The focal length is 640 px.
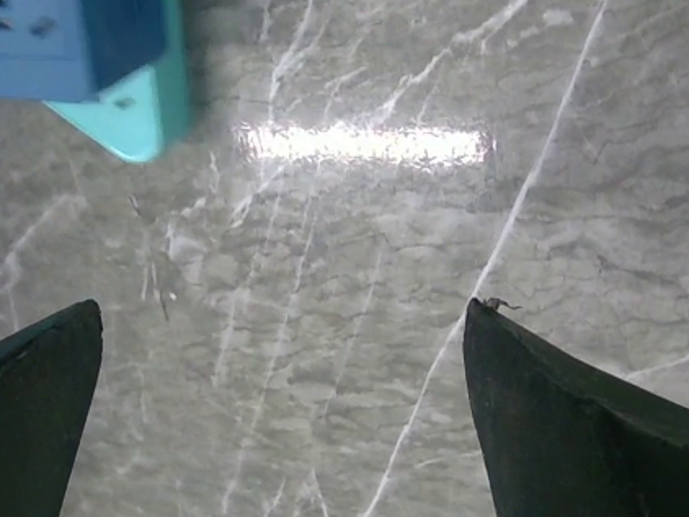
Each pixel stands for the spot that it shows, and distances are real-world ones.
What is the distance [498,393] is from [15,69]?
0.167 metres

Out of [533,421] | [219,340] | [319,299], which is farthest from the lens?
[219,340]

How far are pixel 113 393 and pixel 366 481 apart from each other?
0.569 feet

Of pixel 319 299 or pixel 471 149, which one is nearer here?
pixel 471 149

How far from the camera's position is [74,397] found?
130 millimetres

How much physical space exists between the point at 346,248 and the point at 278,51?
0.089 m

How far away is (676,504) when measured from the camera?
0.212ft

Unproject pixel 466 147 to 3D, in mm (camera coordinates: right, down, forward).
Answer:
(45, -41, 241)

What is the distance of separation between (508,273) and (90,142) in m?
0.208

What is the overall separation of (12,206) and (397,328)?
0.233m

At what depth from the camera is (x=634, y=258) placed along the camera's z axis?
23.9cm

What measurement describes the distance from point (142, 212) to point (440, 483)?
20.5 cm

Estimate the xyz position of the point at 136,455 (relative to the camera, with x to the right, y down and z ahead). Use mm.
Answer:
(-143, 136, 435)

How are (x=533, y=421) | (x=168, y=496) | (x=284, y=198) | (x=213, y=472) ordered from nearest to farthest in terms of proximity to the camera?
(x=533, y=421) → (x=284, y=198) → (x=213, y=472) → (x=168, y=496)

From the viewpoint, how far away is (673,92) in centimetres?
20.7

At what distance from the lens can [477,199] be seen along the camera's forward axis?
9.83 inches

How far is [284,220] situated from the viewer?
0.289m

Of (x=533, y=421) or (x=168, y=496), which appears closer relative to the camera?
(x=533, y=421)

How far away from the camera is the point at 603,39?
0.678ft

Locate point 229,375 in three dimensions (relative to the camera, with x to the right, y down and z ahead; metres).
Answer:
(-0.064, 0.065, 0.356)

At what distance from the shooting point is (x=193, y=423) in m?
0.390

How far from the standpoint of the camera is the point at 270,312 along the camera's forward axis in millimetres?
320

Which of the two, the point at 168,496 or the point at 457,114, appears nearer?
the point at 457,114
